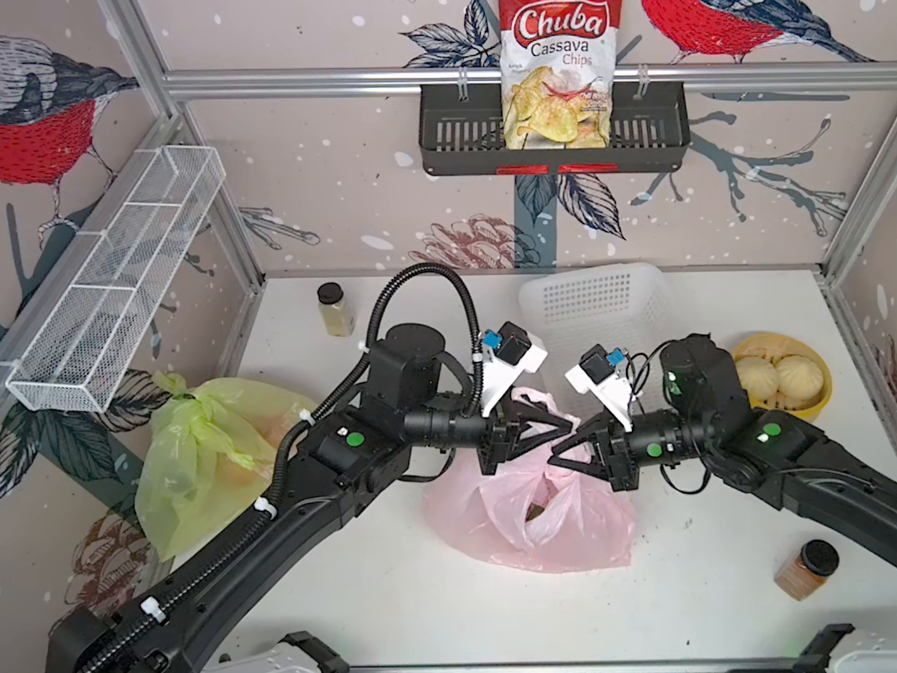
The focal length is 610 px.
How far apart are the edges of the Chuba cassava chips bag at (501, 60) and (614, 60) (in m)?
0.164
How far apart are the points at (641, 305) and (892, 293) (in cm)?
45.6
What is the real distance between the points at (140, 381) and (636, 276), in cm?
82.6
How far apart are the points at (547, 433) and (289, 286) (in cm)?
78.3
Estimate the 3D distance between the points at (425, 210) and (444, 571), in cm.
65.9
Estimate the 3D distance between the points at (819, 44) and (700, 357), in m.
0.656
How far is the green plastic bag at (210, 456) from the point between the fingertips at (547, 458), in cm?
46.2
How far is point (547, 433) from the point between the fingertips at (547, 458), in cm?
4.6
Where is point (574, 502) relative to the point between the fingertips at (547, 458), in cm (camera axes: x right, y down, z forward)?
2.9, 4.4, -2.6
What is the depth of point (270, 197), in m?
1.143
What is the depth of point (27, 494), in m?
0.700
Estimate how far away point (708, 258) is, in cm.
126.1
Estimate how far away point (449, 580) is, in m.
0.841
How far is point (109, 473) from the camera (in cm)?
84.7
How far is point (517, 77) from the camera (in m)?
0.884
